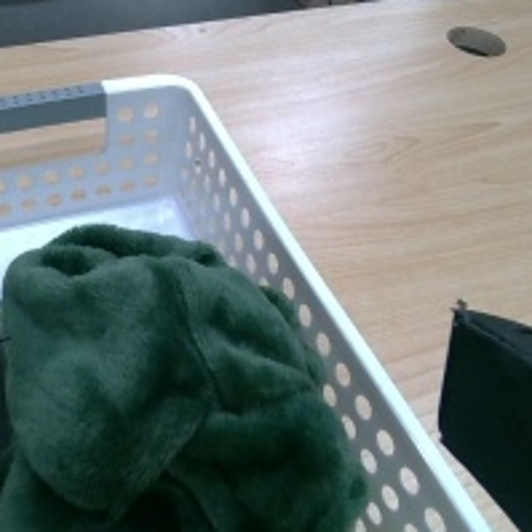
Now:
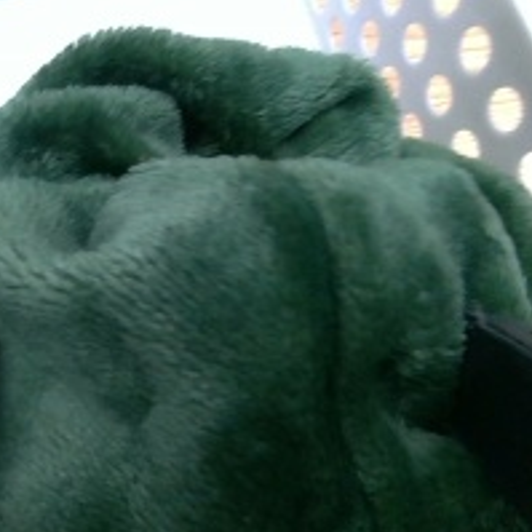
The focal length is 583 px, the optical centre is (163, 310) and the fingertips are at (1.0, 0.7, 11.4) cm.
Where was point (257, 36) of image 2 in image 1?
[158, 232]
